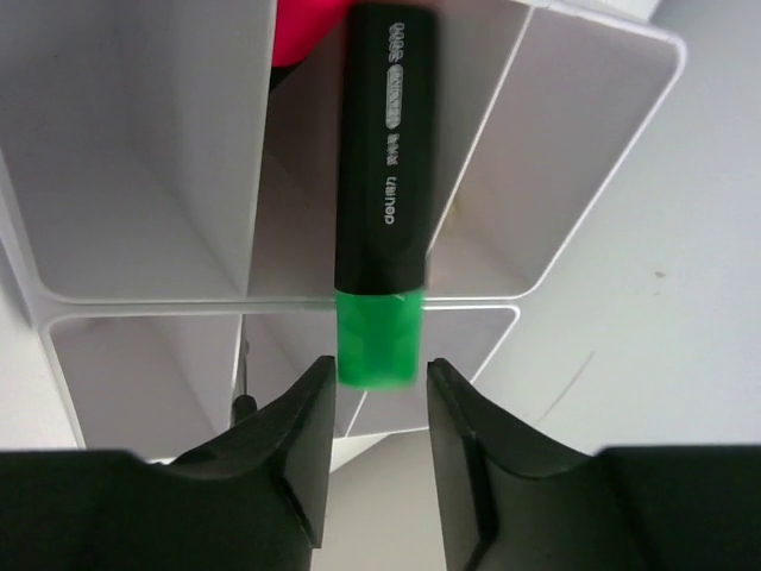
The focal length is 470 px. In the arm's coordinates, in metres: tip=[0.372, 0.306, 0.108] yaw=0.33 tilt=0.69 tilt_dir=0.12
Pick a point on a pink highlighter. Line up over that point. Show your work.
Pink highlighter: pixel (304, 23)
Where the gripper would land: (380, 359)
Error right in the picture ≈ 0.021 m (measured parallel to the ground, though from here the point appears left of the landing spot)
Error up in the picture ≈ 0.076 m
Picture right, in the arm's axes = (cos(yaw), sin(yaw)) = (cos(0.33), sin(0.33)) = (0.946, 0.324)
Picture up, in the arm's axes = (-sin(yaw), cos(yaw)) = (-0.324, 0.946)
Move = error right * picture right + error up * picture up = 0.021 * (0.946, 0.324) + 0.076 * (-0.324, 0.946) = (-0.005, 0.079) m
Goal = tip + move = (0.372, 0.306) + (-0.005, 0.079) = (0.367, 0.385) m
Distance to move = sqrt((-0.005)^2 + 0.079^2) = 0.079 m
Lined up already (within 0.02 m)? 0.079 >= 0.02, so no
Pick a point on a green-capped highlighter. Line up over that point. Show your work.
Green-capped highlighter: pixel (389, 71)
Where the gripper would land: (380, 359)
Error right in the picture ≈ 0.028 m
Error up in the picture ≈ 0.072 m
Picture right, in the arm's axes = (cos(yaw), sin(yaw)) = (cos(0.33), sin(0.33)) = (0.946, 0.324)
Picture up, in the arm's axes = (-sin(yaw), cos(yaw)) = (-0.324, 0.946)
Move = error right * picture right + error up * picture up = 0.028 * (0.946, 0.324) + 0.072 * (-0.324, 0.946) = (0.003, 0.077) m
Goal = tip + move = (0.372, 0.306) + (0.003, 0.077) = (0.375, 0.383) m
Distance to move = sqrt(0.003^2 + 0.077^2) = 0.077 m
Lined up already (within 0.02 m)? 0.077 >= 0.02, so no
